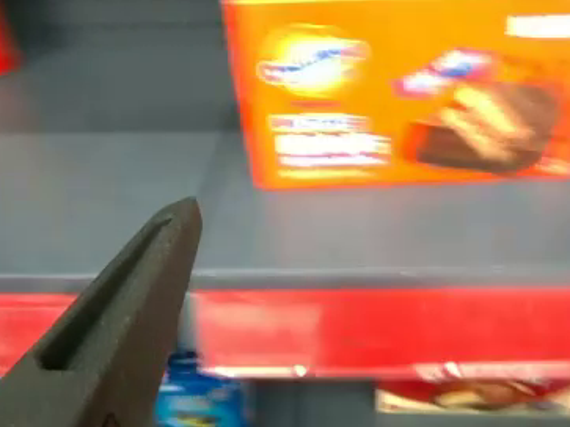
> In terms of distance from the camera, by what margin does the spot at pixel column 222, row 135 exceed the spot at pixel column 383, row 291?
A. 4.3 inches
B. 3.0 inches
A
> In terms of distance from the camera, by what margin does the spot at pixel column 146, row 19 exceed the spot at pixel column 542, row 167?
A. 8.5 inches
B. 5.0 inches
A
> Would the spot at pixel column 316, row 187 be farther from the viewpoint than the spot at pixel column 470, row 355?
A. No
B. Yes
B
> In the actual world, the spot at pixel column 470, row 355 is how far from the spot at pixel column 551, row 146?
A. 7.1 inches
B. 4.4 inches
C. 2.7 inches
B
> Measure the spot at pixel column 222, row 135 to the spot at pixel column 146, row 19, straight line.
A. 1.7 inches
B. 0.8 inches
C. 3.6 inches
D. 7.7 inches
D
